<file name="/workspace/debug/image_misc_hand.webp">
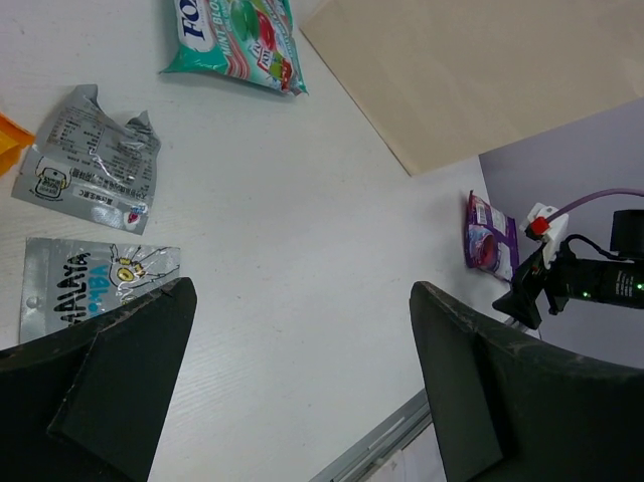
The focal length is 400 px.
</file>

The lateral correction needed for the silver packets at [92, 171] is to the left.
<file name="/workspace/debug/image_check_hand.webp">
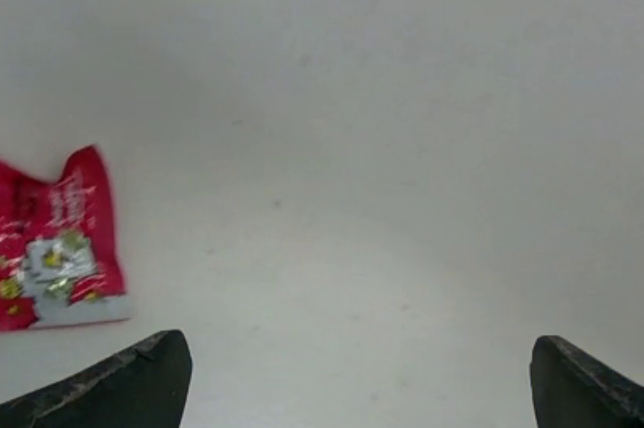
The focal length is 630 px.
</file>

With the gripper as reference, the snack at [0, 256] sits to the left.
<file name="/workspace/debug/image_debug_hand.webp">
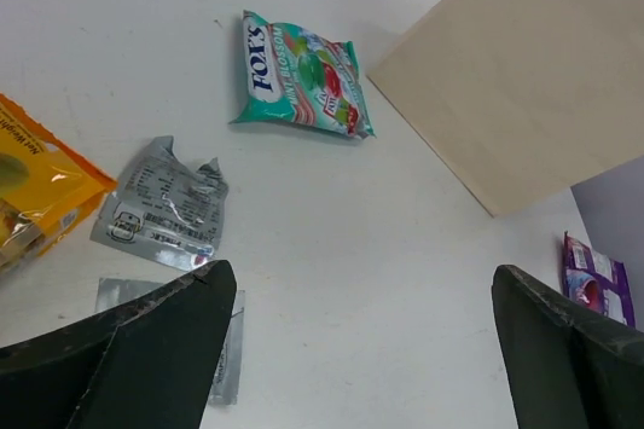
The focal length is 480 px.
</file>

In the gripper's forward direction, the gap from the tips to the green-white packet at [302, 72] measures 34.2 centimetres.
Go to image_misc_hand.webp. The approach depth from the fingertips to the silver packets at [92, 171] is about 15.1 centimetres.
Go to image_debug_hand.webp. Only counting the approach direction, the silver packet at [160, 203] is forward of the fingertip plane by 16.7 centimetres.
